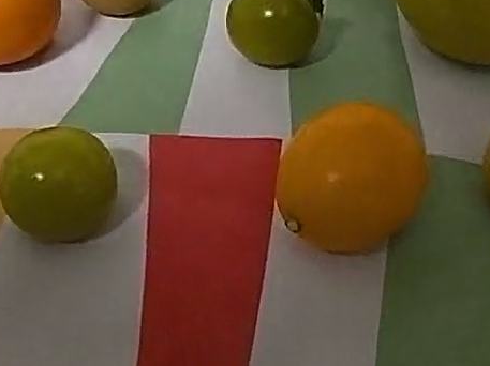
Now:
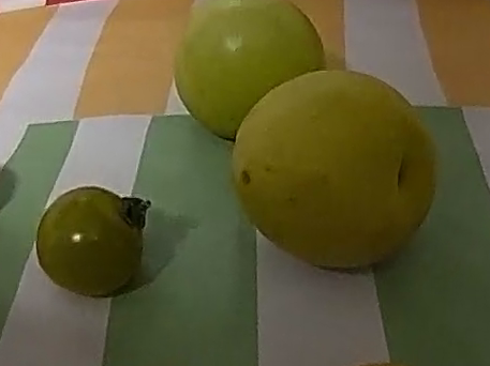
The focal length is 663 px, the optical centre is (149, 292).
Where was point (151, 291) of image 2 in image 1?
[322, 68]
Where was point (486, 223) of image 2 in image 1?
out of view
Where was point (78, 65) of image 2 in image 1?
out of view
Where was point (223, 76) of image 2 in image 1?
out of view
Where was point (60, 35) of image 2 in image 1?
out of view
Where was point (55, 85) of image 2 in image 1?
out of view
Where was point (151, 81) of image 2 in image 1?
out of view
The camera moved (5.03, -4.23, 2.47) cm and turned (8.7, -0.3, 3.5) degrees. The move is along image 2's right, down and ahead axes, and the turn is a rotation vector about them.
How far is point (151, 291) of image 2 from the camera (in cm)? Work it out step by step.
Same point in image 1: (322, 68)
Lens distortion: too large to triangulate
Depth by eye ≈ 17.5 cm
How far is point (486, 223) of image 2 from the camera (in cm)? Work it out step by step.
Same point in image 1: out of view, so can't triangulate
Depth by eye ≈ 16.8 cm
